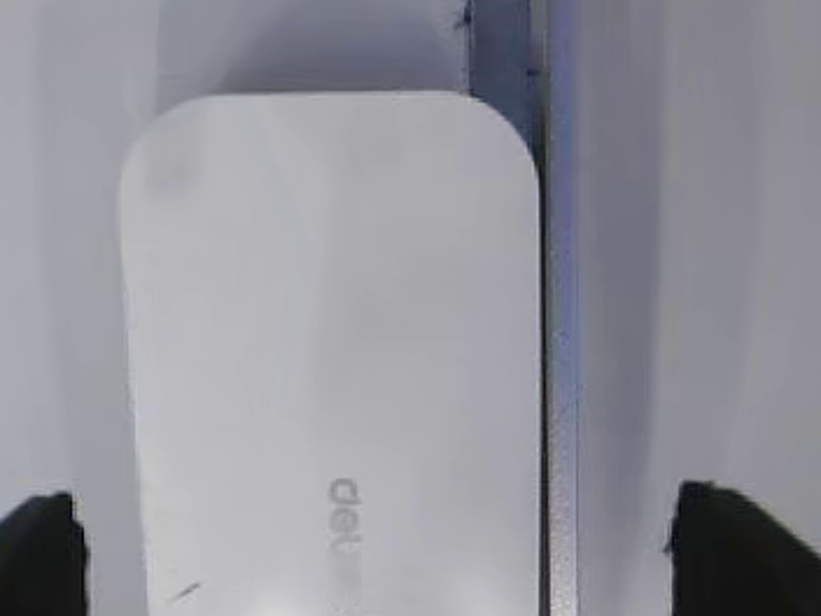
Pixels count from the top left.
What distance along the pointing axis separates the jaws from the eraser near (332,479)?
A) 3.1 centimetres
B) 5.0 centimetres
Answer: B
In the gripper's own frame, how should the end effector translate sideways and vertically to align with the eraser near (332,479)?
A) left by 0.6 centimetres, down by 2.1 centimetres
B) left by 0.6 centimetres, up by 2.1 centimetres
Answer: A
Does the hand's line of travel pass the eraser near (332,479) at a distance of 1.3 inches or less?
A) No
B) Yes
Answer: B
